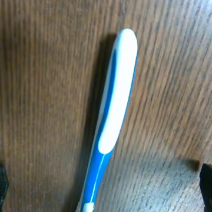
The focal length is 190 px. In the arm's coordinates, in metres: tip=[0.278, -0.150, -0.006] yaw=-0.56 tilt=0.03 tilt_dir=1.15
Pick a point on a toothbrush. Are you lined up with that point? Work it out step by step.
Toothbrush: pixel (113, 109)
Going straight down, the gripper lands at: (98, 175)
Gap right in the image ~ 0.005 m
Gap up in the image ~ 0.039 m
Image right, in the arm's axes = (cos(yaw), sin(yaw)) = (cos(-0.56), sin(-0.56)) = (0.847, -0.531)
Image up, in the arm's axes = (-sin(yaw), cos(yaw)) = (0.531, 0.847)
Move = gap right * image right + gap up * image up = 0.005 * (0.847, -0.531) + 0.039 * (0.531, 0.847) = (0.025, 0.030) m
Target = tip + move = (0.278, -0.150) + (0.025, 0.030) = (0.303, -0.120) m
Length of the move = sqrt(0.025**2 + 0.030**2) = 0.039 m
Lined up (within 0.02 m)? 0.039 >= 0.02, so no
